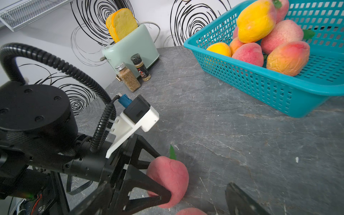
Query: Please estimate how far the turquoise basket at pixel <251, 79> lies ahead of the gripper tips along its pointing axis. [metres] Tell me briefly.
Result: 0.174 m ahead.
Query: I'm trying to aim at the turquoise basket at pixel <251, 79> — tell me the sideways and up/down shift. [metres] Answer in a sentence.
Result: You'd go 0.163 m right and 0.026 m up.
